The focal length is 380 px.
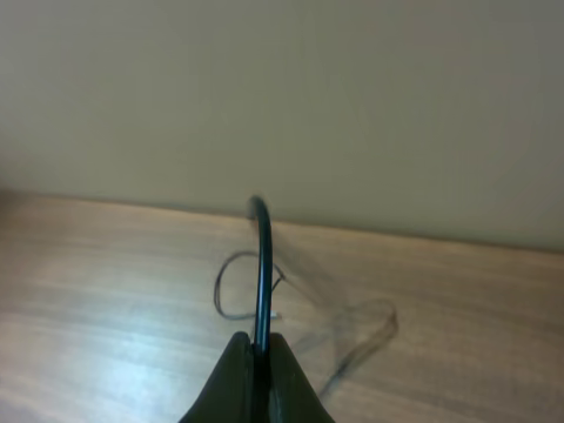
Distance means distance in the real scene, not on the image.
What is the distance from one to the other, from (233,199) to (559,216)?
46.5 cm

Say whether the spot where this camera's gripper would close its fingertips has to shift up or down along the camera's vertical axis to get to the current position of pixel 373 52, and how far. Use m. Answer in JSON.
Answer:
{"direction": "up", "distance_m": 0.196}

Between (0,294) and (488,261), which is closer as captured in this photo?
(488,261)

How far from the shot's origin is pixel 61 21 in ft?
1.49

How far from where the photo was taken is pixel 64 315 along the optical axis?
0.61 m

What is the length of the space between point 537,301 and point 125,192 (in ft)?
2.27

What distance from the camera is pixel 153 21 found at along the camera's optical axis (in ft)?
1.39

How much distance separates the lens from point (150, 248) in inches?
26.27

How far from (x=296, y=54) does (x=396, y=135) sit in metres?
0.15

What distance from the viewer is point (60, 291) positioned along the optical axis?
2.103ft

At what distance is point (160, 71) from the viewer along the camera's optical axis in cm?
47.7

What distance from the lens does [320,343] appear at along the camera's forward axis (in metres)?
0.51

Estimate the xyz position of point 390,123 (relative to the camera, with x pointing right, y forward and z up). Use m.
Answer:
(0.127, 0.456, 0.103)

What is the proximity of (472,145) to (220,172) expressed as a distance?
35.5 cm

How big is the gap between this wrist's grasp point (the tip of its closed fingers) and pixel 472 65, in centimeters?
38.4

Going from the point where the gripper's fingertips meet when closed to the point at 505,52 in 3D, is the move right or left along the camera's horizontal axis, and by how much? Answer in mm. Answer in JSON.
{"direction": "right", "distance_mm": 211}

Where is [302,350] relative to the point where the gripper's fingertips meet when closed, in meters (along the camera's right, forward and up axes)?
(0.033, 0.416, -0.151)

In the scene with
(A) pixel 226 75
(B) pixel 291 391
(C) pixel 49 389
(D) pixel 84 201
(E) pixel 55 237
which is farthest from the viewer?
(D) pixel 84 201

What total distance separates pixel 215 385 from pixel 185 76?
1.540ft

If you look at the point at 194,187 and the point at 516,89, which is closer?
the point at 516,89

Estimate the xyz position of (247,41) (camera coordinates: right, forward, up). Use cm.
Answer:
(-3.8, 41.5, 18.6)

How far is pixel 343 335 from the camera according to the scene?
20.27 inches

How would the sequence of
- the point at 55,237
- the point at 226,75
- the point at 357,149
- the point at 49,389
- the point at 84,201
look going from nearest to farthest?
1. the point at 226,75
2. the point at 357,149
3. the point at 49,389
4. the point at 55,237
5. the point at 84,201

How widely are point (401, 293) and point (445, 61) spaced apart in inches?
11.99

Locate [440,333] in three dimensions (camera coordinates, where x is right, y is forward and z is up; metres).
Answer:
(0.201, 0.496, -0.155)

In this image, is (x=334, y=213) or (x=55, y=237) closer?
(x=334, y=213)

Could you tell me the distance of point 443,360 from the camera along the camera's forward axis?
0.48m
